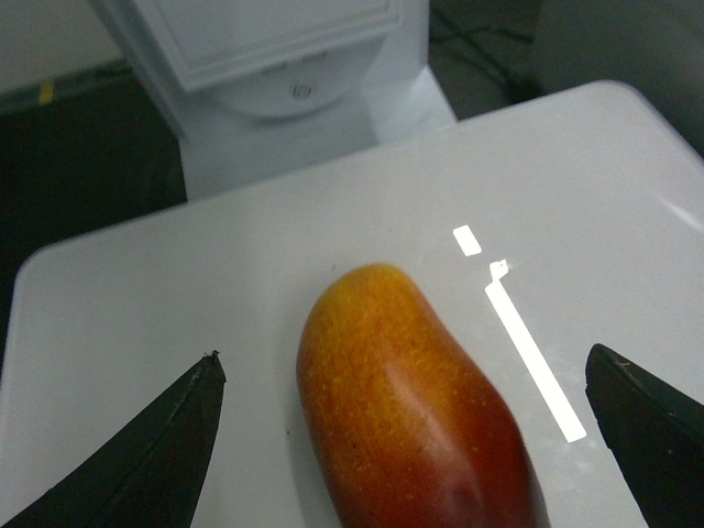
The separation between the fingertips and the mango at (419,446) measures 1.2 inches.
